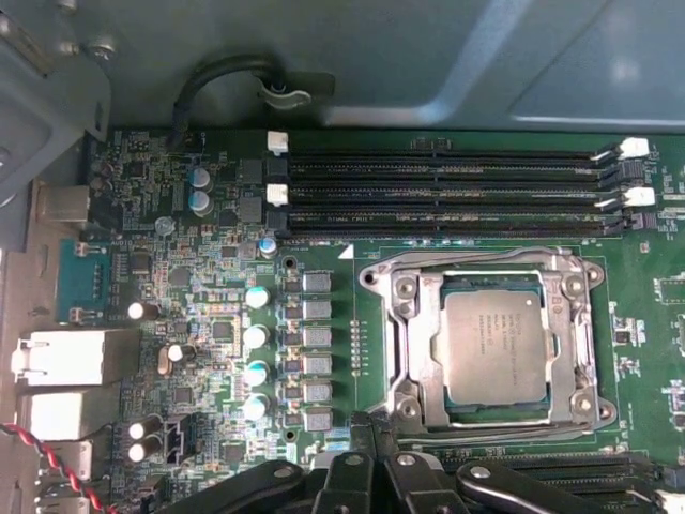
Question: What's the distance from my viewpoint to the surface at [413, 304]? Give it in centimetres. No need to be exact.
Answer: Roughly 17 centimetres.

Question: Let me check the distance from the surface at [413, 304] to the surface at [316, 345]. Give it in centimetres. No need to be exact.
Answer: Roughly 4 centimetres.

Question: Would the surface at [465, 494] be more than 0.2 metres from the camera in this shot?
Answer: no

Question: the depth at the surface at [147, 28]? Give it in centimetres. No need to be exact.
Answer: 12 centimetres.

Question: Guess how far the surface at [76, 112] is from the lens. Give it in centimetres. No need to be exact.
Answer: Somewhere near 12 centimetres.

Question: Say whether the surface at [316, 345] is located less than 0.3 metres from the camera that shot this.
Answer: yes

